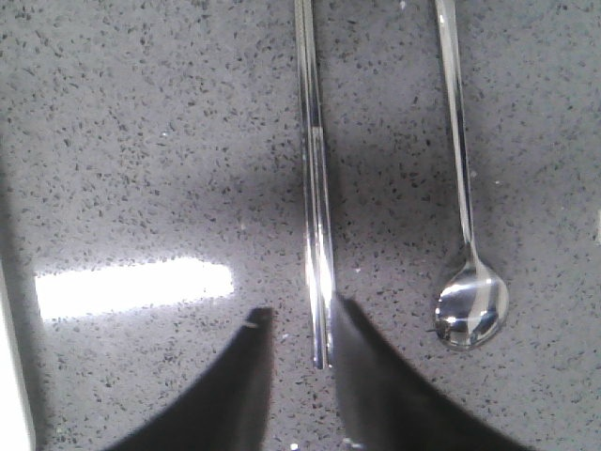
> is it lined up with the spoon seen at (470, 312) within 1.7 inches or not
no
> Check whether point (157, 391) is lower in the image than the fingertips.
yes
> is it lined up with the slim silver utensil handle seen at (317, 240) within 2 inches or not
yes
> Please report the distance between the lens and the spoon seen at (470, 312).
9.0 inches
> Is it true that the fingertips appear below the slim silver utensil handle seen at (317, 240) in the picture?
yes
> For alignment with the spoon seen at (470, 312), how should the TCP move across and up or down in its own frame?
right by 3.2 inches / down by 2.1 inches
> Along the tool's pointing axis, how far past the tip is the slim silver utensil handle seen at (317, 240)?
4.1 inches
